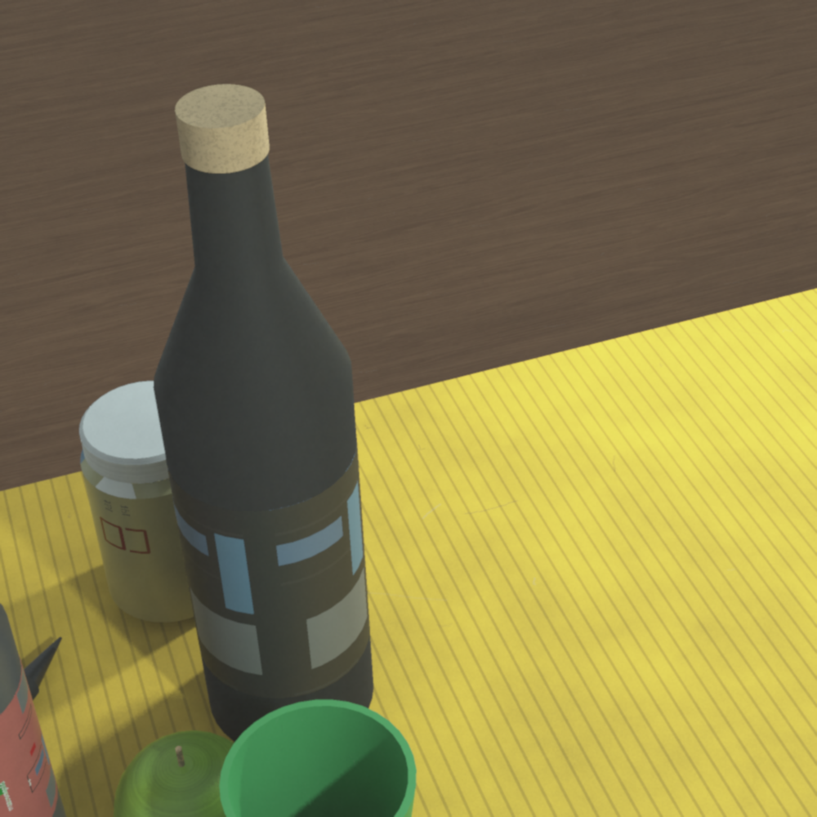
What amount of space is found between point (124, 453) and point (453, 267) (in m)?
1.45

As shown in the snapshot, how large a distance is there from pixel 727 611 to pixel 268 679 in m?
0.23

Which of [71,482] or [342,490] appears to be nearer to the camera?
[342,490]

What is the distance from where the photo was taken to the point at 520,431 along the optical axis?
83.5 centimetres

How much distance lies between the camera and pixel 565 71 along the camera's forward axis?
8.235 ft

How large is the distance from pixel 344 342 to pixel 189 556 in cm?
135.7

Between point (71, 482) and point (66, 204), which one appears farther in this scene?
point (66, 204)

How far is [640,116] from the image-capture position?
2389 mm

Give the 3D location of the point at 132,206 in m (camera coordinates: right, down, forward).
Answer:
(-0.405, -0.297, 2.232)

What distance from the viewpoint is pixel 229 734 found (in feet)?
2.23

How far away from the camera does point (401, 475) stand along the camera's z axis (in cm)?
81.0

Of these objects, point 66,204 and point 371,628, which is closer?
point 371,628

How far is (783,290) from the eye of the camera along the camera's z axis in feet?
6.64

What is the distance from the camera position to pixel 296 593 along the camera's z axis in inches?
23.92

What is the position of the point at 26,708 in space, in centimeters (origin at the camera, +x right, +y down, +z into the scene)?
(-14.3, 11.2, 56.8)

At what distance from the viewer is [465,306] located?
2.02 meters

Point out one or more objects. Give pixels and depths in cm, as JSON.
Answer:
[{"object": "bottle", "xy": [260, 440], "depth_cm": 55.3}]

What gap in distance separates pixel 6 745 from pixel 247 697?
4.78 inches
